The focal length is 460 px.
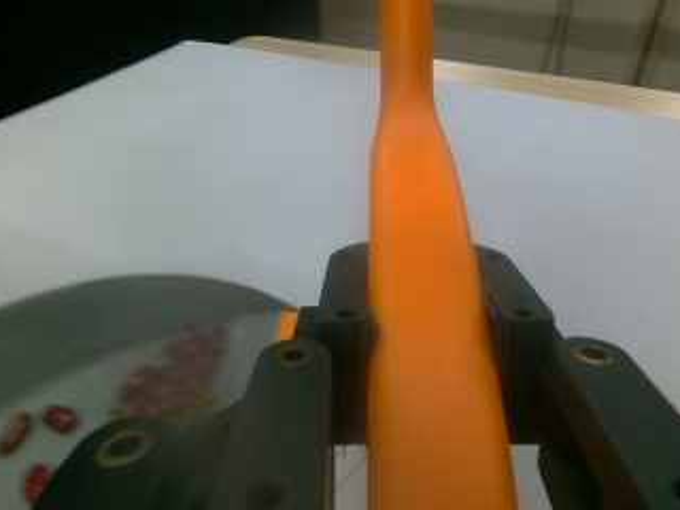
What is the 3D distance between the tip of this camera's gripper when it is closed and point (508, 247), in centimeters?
14.2

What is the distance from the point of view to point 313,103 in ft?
1.294

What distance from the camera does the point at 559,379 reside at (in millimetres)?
66

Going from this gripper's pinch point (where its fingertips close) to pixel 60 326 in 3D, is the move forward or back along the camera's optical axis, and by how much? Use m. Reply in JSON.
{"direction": "forward", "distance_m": 0.090}

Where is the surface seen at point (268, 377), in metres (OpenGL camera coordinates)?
(-0.010, -0.017, -0.067)

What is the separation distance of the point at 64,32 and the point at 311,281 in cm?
74.0

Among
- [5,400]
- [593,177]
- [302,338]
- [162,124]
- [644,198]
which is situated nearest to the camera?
[302,338]

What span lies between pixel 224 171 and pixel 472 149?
6.76 inches

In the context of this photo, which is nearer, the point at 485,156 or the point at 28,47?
the point at 485,156

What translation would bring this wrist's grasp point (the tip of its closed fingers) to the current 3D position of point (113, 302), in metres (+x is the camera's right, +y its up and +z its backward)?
(-0.115, -0.014, -0.096)

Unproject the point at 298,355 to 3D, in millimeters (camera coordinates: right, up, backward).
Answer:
(-6, -16, -73)

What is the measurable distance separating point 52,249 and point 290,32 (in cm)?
110.0

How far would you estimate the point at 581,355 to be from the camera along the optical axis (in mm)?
67

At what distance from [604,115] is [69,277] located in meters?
0.366

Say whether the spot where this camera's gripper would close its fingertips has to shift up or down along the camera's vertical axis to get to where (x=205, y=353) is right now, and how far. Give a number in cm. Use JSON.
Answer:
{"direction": "down", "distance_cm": 3.7}

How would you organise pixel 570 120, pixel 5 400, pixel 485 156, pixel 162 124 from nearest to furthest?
1. pixel 5 400
2. pixel 485 156
3. pixel 570 120
4. pixel 162 124

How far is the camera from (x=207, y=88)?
1.450 ft

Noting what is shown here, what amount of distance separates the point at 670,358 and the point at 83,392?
9.45 inches

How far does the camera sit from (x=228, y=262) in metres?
0.251

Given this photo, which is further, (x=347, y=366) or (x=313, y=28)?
(x=313, y=28)

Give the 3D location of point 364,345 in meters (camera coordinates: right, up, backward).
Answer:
(0.004, -0.015, -0.079)

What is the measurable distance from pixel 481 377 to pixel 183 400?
0.146 meters

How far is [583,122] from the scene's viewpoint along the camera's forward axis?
32.3cm

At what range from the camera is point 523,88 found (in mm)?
420

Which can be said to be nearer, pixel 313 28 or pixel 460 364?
pixel 460 364

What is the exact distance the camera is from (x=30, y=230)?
0.295m

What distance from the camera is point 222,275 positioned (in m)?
0.244
